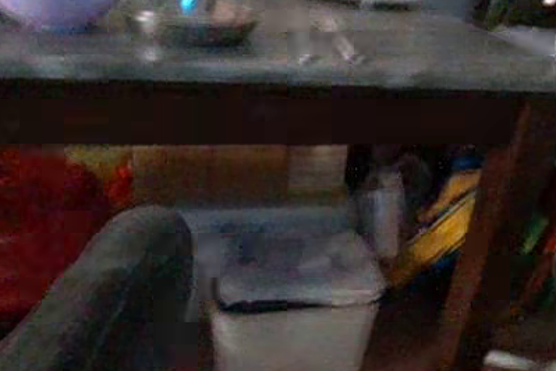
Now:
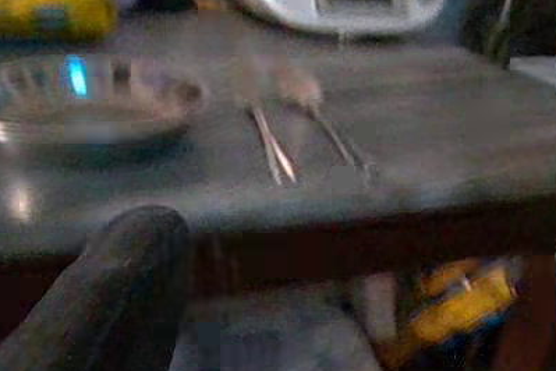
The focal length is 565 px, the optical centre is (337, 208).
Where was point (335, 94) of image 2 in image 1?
[348, 30]
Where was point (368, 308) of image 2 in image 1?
[377, 232]
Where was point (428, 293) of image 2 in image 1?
[425, 221]
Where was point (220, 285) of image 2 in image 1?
[263, 123]
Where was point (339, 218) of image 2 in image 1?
[336, 85]
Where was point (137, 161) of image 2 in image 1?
[219, 46]
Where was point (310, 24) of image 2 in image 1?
out of view
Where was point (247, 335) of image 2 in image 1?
[277, 240]
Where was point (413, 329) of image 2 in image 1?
[411, 251]
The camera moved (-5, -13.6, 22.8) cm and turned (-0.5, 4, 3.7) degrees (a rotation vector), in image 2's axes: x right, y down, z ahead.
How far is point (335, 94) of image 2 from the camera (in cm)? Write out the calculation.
In image 1: (348, 30)
Lens distortion: small
Corrected for the turn = (348, 30) rotated by (0.5, -4, -3.7) degrees = (297, 25)
Parallax in y = 25 − 94 = -69 px
Pixels from centre = 25 − 208 = -183 px
Depth = (focal length × move down − pixels from centre × move ahead) ÷ parallax = (565 × (-13.6) − (-183) × 22.8) ÷ (-69) = (-7684 − (-4172.4)) ÷ (-69) = -3511.6 ÷ (-69) = 50.9 cm
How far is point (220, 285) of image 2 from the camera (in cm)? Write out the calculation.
In image 1: (263, 123)
Lens distortion: small
Corrected for the turn = (263, 123) rotated by (0.5, -4, -3.7) degrees = (217, 123)
Parallax in y = 123 − 285 = -162 px
Pixels from centre = 123 − 208 = -85 px
Depth = (focal length × move down − pixels from centre × move ahead) ÷ parallax = (565 × (-13.6) − (-85) × 22.8) ÷ (-162) = (-7684 − (-1938)) ÷ (-162) = -5746 ÷ (-162) = 35.5 cm
